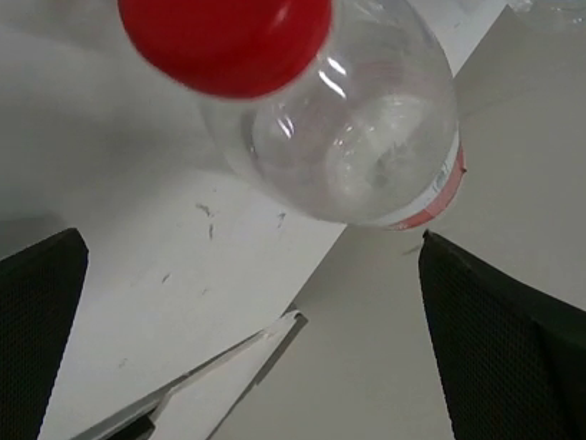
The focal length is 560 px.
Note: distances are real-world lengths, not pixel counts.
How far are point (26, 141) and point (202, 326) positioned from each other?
0.708ft

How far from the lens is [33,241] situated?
144 millimetres

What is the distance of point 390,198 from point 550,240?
0.329 metres

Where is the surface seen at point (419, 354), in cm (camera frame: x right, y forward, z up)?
(11.0, 50.4, -11.8)

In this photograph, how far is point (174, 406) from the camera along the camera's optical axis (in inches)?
15.38

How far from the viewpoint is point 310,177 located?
5.90 inches

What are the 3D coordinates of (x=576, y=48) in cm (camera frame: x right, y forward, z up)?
(21.2, 41.6, 12.8)

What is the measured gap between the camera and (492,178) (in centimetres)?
45.3

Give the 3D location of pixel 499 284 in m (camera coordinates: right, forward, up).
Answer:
(0.040, 0.110, -0.012)

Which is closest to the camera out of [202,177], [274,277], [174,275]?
[202,177]

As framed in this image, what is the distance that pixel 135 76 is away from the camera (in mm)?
130

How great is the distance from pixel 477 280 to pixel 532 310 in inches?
0.66

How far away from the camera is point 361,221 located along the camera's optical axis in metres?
0.170

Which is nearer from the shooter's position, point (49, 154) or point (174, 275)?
point (49, 154)

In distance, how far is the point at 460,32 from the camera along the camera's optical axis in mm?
327

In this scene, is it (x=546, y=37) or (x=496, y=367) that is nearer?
(x=496, y=367)

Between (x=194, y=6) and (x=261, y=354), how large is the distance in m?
0.474

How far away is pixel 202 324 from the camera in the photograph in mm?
319

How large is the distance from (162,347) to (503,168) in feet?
0.990

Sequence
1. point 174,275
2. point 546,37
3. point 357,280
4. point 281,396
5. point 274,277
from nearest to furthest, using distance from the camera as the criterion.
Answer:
point 174,275 → point 274,277 → point 546,37 → point 357,280 → point 281,396

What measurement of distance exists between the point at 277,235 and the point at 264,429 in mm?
342

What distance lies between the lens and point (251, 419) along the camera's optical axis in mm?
592

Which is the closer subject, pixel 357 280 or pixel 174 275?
pixel 174 275
